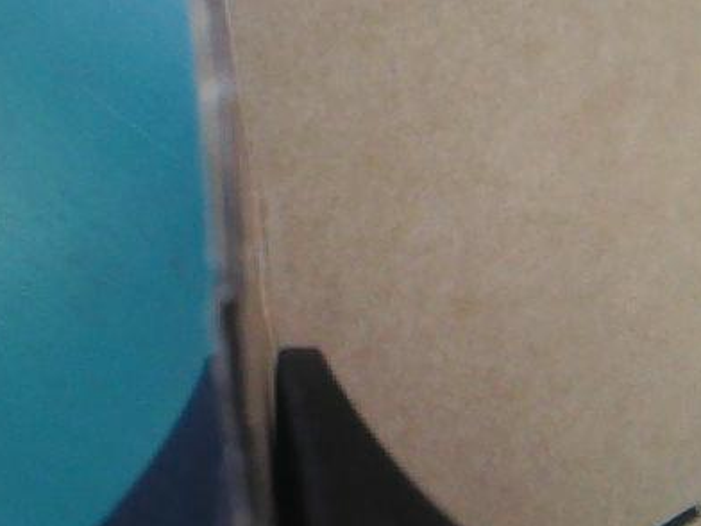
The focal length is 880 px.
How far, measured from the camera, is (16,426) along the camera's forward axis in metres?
0.34

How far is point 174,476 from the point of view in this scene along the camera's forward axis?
0.281ft

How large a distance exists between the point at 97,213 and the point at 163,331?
0.161 ft

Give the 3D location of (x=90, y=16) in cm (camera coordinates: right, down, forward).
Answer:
(-9.1, -8.6, 29.8)

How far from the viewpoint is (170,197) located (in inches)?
12.11

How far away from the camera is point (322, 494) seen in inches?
3.28

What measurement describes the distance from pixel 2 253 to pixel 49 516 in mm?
103

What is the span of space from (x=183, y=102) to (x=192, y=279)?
6.3 cm

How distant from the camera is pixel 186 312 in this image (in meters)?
0.32

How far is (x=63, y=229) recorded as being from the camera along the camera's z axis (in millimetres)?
317

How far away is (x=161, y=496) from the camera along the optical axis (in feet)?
0.27

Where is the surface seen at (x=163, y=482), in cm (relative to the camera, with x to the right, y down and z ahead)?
(-1.8, 2.1, 8.5)

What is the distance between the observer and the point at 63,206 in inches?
12.39

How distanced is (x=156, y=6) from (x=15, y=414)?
16.4cm

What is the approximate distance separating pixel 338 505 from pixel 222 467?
0.01m

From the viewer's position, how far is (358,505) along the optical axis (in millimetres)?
82

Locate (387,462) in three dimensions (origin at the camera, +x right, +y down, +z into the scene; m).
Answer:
(0.003, 0.019, 0.090)
